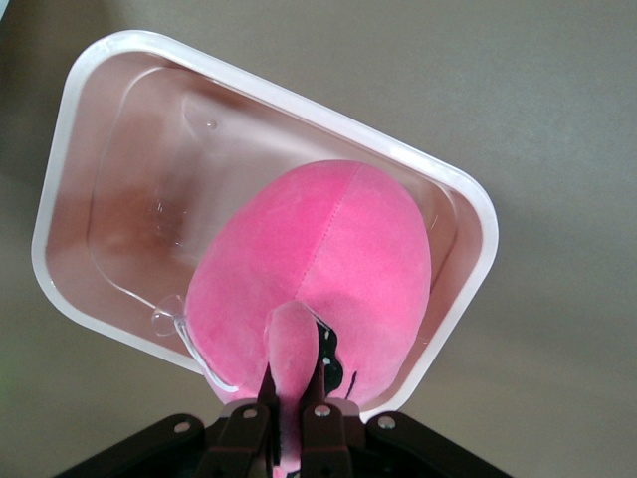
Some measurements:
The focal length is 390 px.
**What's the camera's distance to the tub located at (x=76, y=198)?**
Roughly 306 mm.

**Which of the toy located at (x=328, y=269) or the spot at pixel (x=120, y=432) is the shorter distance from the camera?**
That would be the toy located at (x=328, y=269).

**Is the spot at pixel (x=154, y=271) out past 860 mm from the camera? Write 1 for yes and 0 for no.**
0

